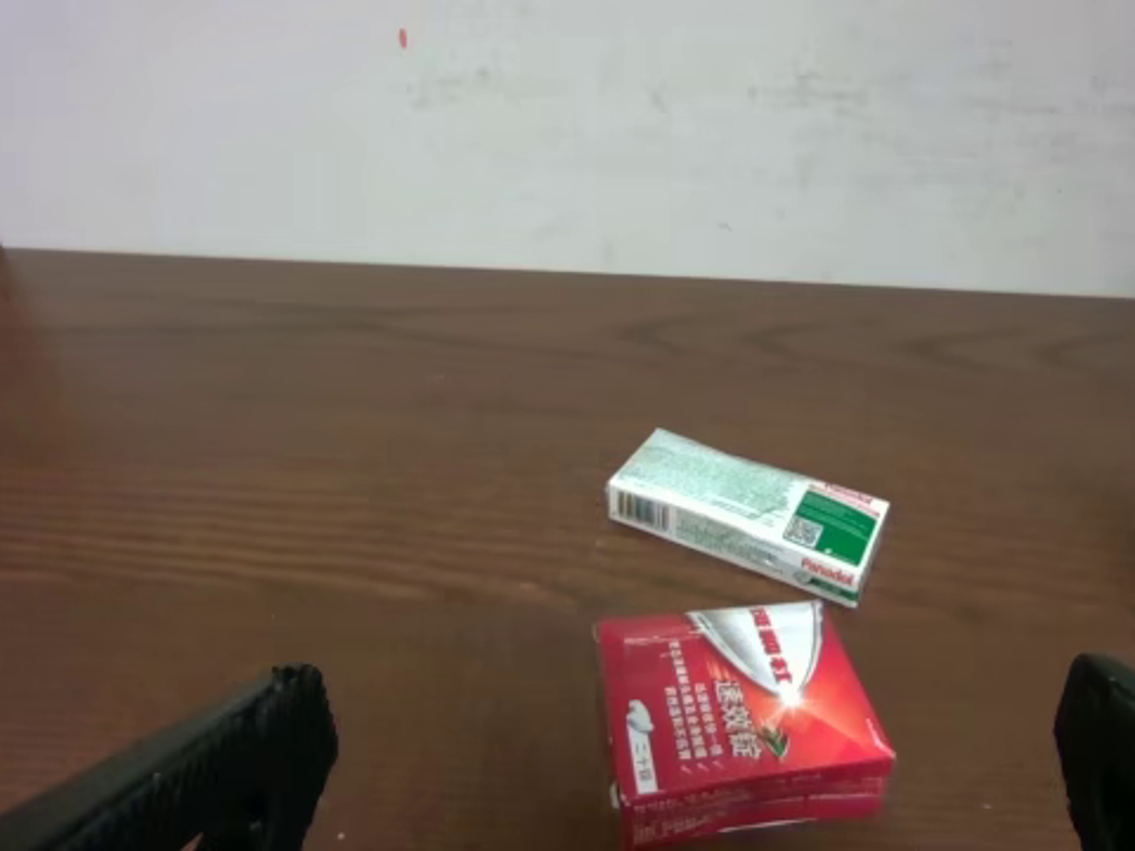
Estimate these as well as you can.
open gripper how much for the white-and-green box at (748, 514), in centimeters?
4.7 centimeters

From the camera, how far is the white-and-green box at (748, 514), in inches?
13.1 inches

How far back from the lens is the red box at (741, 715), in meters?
0.240 meters

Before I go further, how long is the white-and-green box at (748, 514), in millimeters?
117 millimeters

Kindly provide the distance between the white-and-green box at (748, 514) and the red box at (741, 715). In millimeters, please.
107 millimeters

